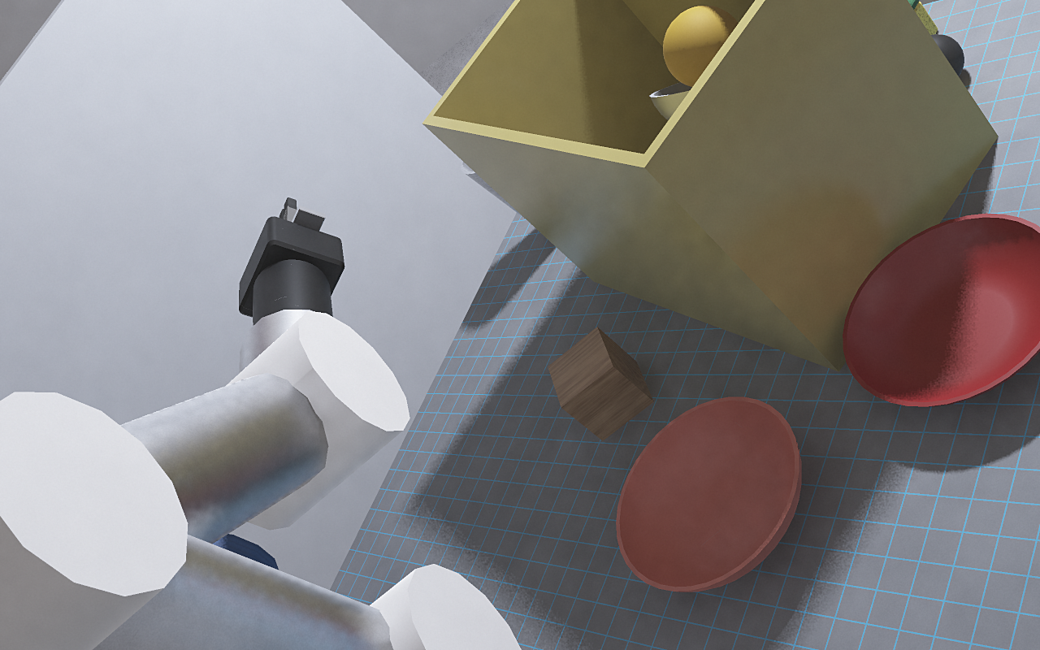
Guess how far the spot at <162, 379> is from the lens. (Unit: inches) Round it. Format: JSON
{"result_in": 44}
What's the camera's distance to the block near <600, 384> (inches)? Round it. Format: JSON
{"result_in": 33}
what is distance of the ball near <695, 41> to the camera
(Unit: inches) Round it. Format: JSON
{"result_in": 30}
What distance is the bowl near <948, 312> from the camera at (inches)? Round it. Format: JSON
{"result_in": 28}
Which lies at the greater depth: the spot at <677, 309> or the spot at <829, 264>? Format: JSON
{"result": "spot at <677, 309>"}
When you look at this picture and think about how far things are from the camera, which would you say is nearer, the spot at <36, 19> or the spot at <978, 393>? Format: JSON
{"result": "spot at <978, 393>"}
